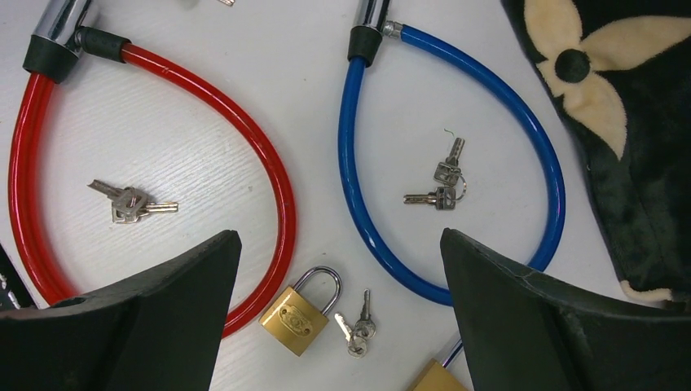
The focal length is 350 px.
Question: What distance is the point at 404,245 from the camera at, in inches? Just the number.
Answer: 10.3

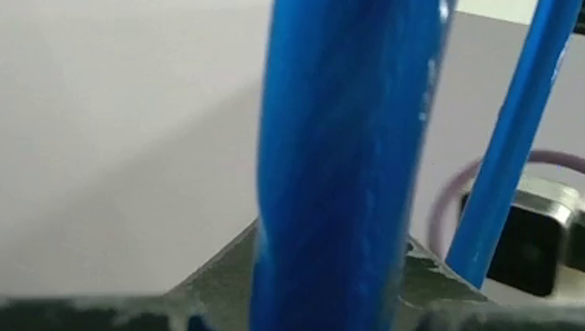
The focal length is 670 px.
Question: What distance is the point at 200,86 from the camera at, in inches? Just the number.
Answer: 39.1

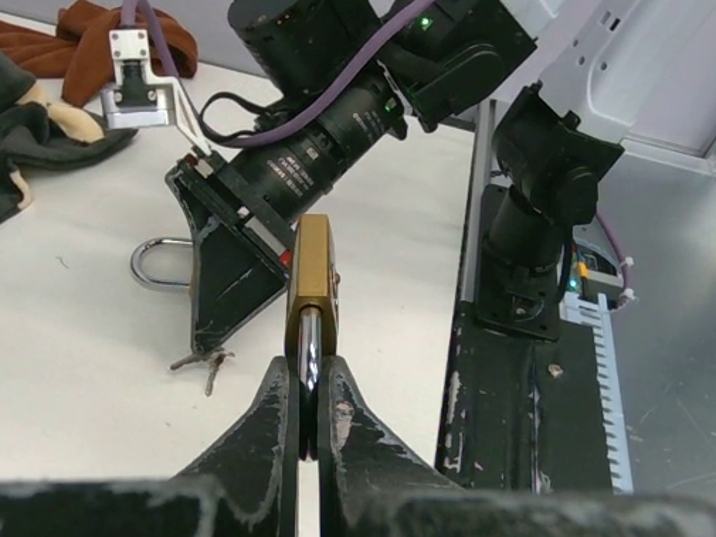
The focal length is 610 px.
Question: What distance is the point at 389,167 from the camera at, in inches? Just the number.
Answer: 25.4

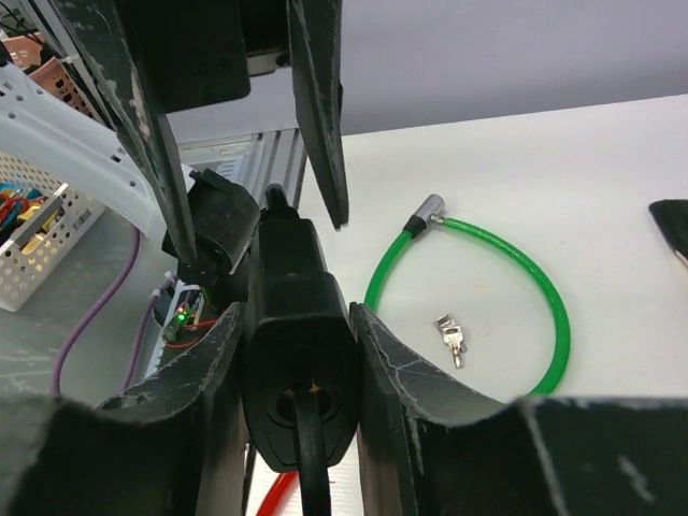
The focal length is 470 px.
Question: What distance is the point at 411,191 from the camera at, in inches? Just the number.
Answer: 22.7

